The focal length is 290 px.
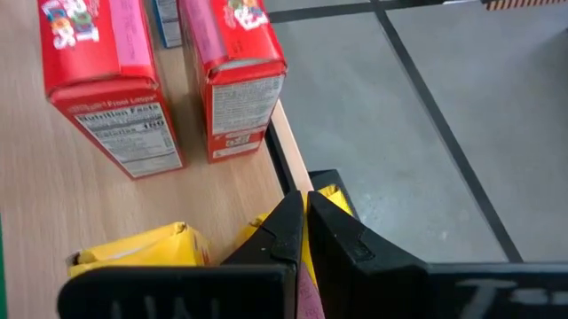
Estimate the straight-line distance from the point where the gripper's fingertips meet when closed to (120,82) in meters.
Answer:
0.094

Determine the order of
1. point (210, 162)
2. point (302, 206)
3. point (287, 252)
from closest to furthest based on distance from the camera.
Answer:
point (287, 252), point (302, 206), point (210, 162)

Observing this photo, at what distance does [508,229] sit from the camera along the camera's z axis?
1.290 m

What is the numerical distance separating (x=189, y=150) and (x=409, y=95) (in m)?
1.437

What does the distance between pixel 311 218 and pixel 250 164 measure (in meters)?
0.157

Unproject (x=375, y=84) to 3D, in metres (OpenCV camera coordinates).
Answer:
(0.461, -0.367, 1.423)

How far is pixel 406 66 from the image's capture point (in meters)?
1.506

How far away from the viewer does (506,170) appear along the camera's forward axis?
1.399 meters

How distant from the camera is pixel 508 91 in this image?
159.1cm

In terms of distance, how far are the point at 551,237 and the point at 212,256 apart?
1723mm

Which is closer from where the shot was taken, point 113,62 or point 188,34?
point 113,62

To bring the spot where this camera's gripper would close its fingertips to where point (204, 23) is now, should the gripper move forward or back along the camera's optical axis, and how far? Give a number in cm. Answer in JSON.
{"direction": "forward", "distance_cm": 2.4}

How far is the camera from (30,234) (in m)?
0.196

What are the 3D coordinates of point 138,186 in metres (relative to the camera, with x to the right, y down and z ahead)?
(-0.111, 0.021, 0.220)

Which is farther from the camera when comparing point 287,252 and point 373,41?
point 373,41

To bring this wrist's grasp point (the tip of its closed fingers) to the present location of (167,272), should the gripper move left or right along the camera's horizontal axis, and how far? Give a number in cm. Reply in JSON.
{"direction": "left", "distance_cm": 2.5}

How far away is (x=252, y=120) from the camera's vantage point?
7.09 inches

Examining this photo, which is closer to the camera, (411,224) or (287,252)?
(287,252)

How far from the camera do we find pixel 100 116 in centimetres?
13.1

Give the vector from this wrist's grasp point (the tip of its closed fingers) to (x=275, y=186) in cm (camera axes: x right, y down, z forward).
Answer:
(-1.7, 0.5, 13.3)

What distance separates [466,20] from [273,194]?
206.1cm

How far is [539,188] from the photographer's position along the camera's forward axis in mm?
1398

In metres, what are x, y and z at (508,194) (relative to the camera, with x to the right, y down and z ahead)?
(1.069, 0.170, 1.352)

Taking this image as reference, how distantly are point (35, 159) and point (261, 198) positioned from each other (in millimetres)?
171

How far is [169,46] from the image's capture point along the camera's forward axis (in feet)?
0.857

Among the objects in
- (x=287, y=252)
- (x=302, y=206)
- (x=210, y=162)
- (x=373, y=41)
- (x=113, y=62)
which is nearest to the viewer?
(x=287, y=252)

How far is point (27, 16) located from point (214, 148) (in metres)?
0.214
